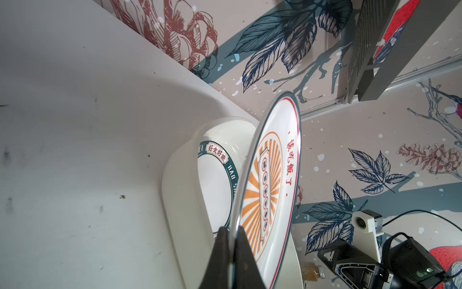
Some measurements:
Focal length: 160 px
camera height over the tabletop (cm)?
21.0 cm.
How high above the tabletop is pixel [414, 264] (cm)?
31.5 cm.
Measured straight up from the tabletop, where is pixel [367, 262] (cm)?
23.7 cm.
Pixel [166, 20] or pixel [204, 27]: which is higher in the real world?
Pixel [204, 27].
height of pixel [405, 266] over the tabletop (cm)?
30.2 cm.
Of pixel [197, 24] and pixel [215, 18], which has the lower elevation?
Pixel [197, 24].
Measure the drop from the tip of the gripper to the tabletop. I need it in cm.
15.4 cm.
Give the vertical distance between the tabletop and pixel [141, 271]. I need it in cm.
0.0 cm.
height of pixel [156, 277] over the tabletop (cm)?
0.0 cm.
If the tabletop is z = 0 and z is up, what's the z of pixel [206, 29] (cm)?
8.7 cm.
